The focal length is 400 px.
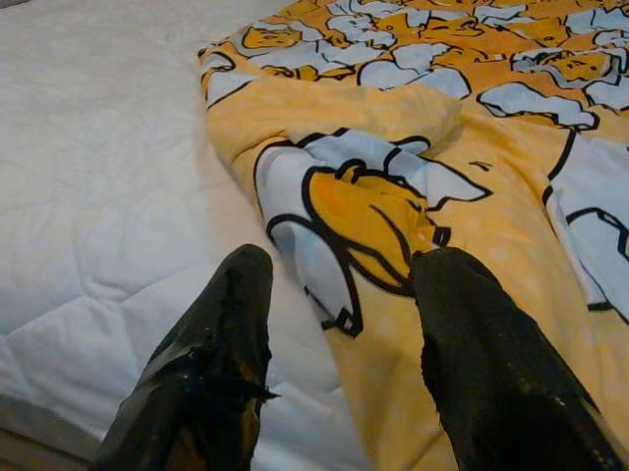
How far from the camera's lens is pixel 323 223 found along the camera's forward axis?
24.0 cm

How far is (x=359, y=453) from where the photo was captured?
26.2cm

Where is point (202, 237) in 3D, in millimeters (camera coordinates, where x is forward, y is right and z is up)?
(339, -92, -4)

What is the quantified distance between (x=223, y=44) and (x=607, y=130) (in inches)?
22.06

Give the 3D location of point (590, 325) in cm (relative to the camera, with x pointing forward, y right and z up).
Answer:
(23.9, 16.8, -5.6)

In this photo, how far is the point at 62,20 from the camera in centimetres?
83.1

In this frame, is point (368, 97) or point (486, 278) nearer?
point (486, 278)

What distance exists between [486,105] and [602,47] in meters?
0.342

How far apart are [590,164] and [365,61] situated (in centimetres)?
37.1

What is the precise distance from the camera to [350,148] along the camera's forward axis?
0.316m

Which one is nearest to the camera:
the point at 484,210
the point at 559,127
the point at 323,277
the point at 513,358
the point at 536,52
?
the point at 513,358

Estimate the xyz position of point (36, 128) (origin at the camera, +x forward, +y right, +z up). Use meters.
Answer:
(0.484, -0.332, 0.128)

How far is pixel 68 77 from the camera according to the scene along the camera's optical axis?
1.975 ft

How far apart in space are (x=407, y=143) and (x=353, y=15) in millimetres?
599

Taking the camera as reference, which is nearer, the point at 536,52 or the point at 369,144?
the point at 369,144

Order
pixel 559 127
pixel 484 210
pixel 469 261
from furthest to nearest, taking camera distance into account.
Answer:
pixel 559 127
pixel 484 210
pixel 469 261

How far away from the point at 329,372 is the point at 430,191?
6.71 inches

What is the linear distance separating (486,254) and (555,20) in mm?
765

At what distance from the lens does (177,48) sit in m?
0.699

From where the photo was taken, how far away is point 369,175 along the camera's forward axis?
32.3 cm

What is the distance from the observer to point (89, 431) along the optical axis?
31.4 centimetres

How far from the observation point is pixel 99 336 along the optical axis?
309mm
